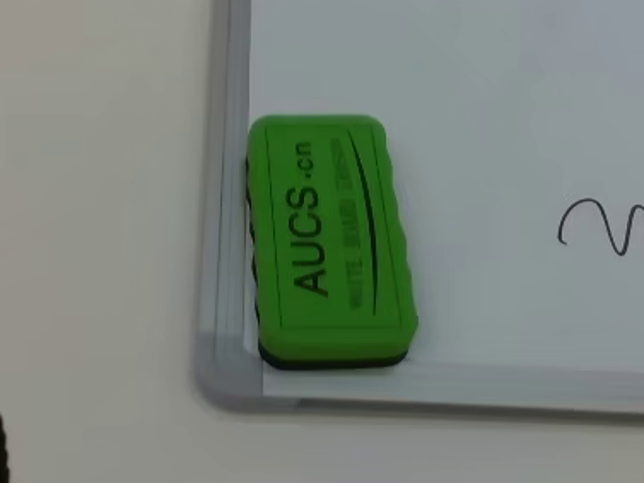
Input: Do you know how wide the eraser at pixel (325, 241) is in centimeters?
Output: 5.9 cm
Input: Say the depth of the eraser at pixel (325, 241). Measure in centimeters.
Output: 40.2 cm
